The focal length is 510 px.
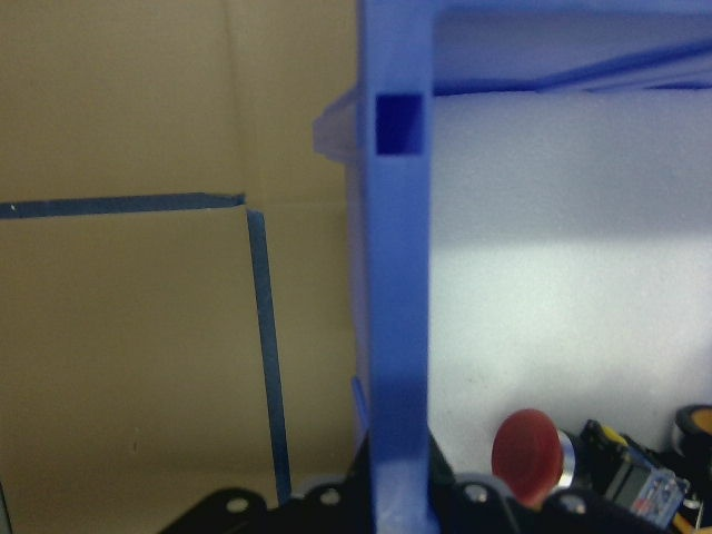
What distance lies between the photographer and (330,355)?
13.13 inches

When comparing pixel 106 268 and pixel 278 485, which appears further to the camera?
pixel 278 485

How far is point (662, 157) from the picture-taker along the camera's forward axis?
8.23 inches

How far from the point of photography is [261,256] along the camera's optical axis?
12.49 inches

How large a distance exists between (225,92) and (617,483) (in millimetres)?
273

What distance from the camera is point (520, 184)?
8.09 inches

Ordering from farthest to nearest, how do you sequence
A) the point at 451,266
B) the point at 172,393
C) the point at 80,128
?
1. the point at 172,393
2. the point at 80,128
3. the point at 451,266

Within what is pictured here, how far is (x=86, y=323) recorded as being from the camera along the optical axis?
1.055 ft

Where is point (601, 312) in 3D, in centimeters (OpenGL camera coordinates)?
(10.4, -2.0, -22.2)

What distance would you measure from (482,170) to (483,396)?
9.8cm

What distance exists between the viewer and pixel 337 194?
31.1cm

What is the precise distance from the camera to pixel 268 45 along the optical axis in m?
0.291

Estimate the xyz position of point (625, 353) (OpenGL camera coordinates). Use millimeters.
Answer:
(118, -39, -228)

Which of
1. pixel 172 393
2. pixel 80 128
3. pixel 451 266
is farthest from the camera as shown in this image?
pixel 172 393

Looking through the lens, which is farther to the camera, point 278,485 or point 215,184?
point 278,485

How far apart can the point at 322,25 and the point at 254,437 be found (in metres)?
0.261

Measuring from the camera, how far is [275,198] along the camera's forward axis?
31.0 cm

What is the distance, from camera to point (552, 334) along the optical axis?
0.222 m

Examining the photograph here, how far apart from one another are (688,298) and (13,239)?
0.364 m

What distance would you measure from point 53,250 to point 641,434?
1.100 ft

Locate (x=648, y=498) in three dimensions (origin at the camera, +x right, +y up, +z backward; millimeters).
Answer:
(110, -89, -196)

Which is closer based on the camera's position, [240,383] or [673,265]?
[673,265]
